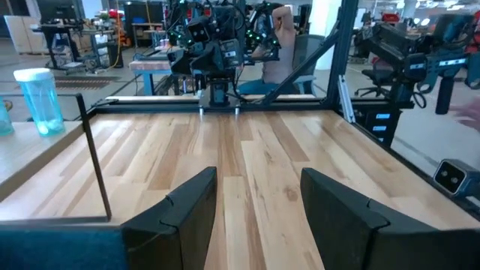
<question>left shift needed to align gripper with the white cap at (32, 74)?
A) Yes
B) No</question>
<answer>A) Yes</answer>
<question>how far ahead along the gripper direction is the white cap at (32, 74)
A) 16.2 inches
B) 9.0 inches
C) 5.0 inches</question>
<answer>C) 5.0 inches</answer>
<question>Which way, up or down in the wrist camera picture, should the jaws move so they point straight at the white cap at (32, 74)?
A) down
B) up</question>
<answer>B) up</answer>
